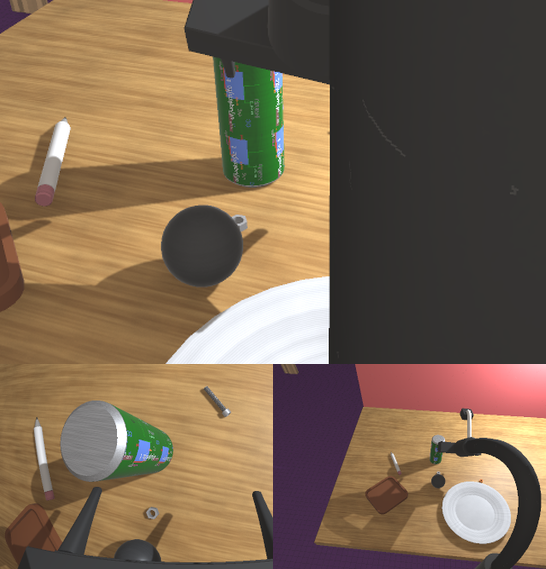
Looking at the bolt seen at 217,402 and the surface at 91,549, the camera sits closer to the bolt seen at 217,402.
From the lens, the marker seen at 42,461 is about 315 mm away.
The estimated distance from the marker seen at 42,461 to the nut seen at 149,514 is 182 mm.
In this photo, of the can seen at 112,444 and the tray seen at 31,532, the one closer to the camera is the can.
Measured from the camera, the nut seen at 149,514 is 258 mm away.
